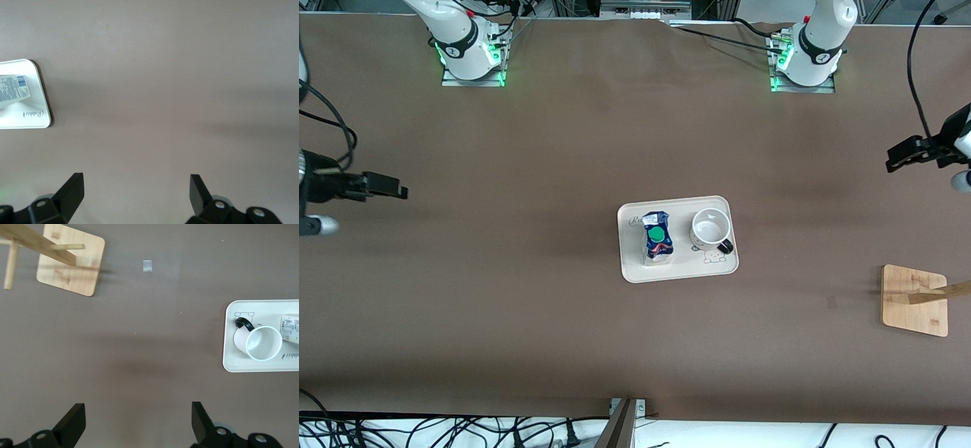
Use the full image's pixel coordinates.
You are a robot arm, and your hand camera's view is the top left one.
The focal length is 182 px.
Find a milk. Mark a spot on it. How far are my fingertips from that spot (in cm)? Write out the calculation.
Where the fingertips would meet: pixel (138, 178), depth ≈ 16.4 cm
Milk: pixel (12, 90), depth ≈ 52.6 cm
Forward = object depth - fingertip depth = 52.6 - 16.4 = 36.2 cm
Right of the fingertips ≈ -39.6 cm
Down from the fingertips ≈ -12.4 cm
Distance = sqrt(forward^2 + right^2 + down^2) = sqrt(36.2^2 + (-39.6)^2 + (-12.4)^2) = 55.1 cm
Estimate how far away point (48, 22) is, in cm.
49.0
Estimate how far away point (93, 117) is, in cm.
55.0
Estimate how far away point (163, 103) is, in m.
0.49
